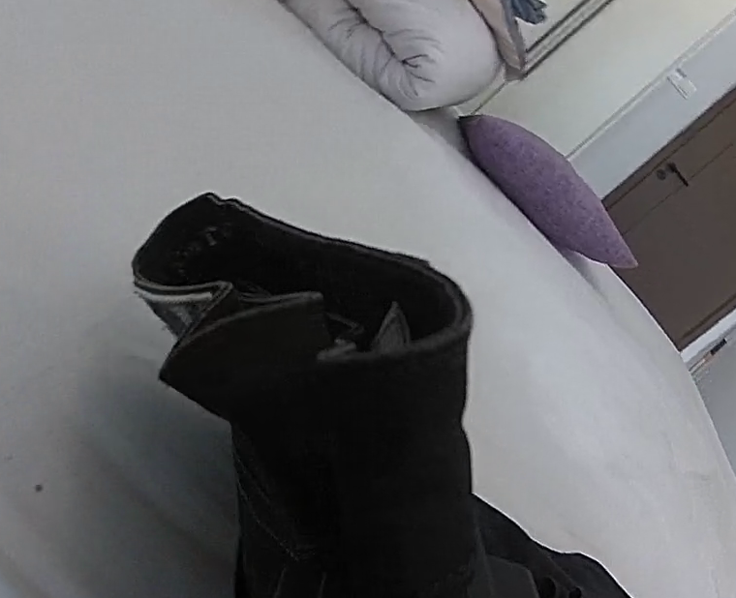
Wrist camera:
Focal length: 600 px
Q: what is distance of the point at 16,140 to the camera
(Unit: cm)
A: 26.9 centimetres
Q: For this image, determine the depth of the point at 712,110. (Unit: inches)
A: 118.5 inches
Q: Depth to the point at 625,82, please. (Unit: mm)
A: 2662 millimetres
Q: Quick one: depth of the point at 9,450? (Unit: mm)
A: 162 millimetres
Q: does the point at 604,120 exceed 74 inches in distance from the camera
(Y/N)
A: Y
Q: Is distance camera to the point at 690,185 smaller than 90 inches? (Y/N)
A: N
